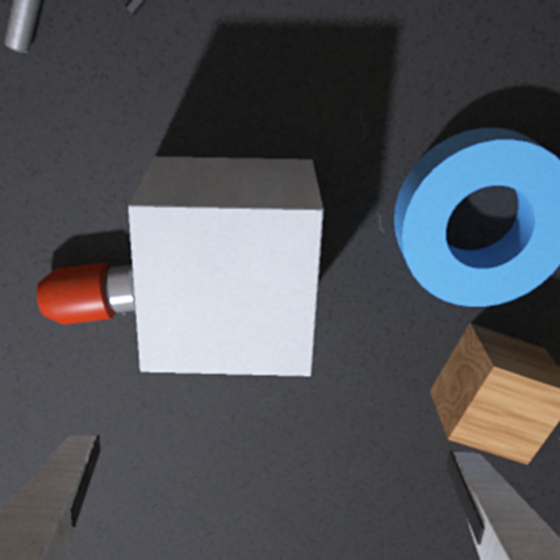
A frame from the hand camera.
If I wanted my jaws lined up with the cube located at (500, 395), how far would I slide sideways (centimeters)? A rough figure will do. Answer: right: 9 centimeters
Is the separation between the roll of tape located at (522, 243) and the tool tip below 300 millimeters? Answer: yep
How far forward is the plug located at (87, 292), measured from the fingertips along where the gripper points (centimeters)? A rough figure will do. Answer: 11 centimeters
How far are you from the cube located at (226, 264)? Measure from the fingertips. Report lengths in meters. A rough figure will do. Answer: 0.07 meters
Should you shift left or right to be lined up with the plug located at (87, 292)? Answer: left
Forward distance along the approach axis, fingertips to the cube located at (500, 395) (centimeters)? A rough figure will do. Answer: 9 centimeters
